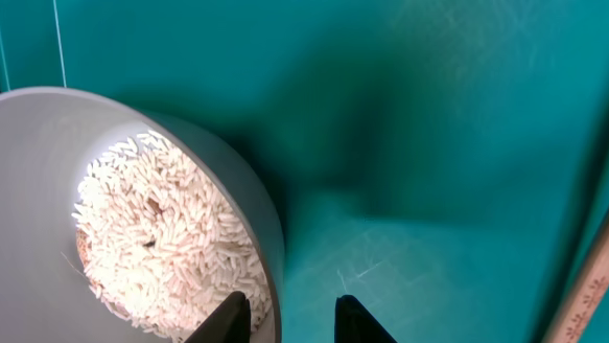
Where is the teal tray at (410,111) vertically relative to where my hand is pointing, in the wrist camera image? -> up 4.7 cm
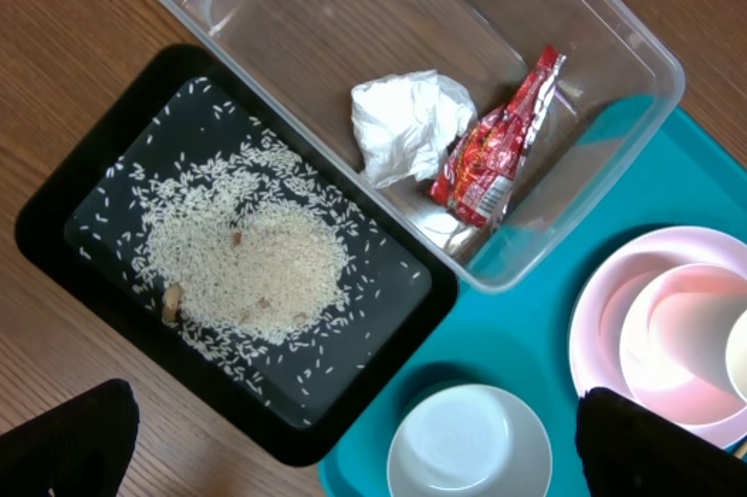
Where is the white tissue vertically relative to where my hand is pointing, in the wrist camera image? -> up 1.7 cm
